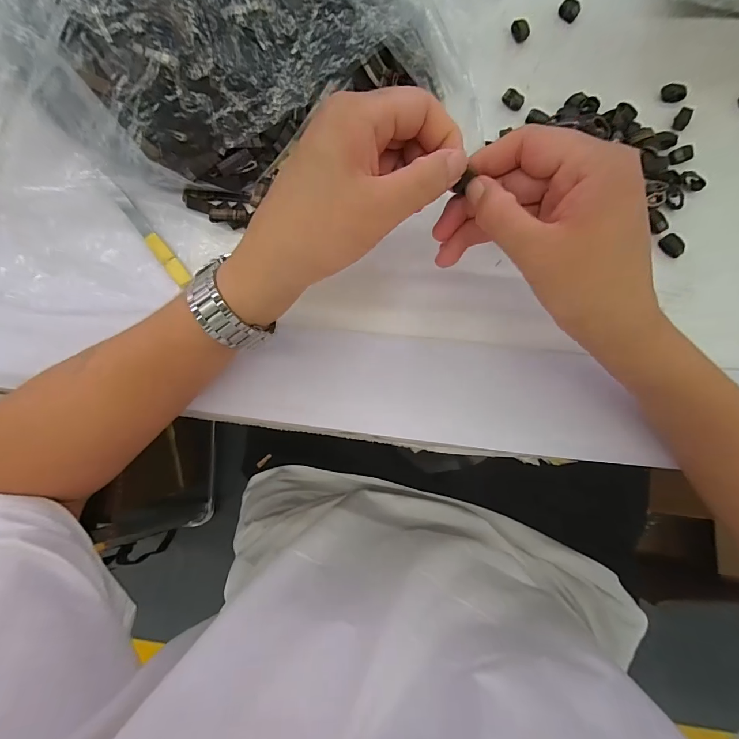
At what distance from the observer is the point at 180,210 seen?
0.315 meters

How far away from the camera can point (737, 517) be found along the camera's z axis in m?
0.245

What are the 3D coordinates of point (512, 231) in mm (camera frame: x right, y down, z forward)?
(81, -78, 208)

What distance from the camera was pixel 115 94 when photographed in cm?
26.0

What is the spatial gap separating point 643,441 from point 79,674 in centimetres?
36.2

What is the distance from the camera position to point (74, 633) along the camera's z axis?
0.196 metres

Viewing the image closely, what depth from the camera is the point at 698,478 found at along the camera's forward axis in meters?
0.254

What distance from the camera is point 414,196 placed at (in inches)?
8.02

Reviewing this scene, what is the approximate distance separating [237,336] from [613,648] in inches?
18.21

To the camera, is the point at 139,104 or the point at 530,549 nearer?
the point at 139,104

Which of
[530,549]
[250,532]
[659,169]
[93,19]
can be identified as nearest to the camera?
[93,19]

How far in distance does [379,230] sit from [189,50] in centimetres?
19.8

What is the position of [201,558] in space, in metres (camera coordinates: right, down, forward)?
(-0.439, 0.494, 0.967)

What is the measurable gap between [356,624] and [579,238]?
0.261 m

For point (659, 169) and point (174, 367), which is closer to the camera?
point (174, 367)

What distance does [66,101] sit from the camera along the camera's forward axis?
278mm

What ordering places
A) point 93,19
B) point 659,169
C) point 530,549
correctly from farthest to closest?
1. point 530,549
2. point 659,169
3. point 93,19

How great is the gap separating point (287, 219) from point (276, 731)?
0.246 metres

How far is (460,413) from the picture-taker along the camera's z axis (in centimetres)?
31.5

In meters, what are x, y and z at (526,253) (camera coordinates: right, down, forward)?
(0.088, -0.065, 0.208)

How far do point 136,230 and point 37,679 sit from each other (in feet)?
0.977

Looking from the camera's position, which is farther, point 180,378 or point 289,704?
point 180,378

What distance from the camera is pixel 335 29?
281mm
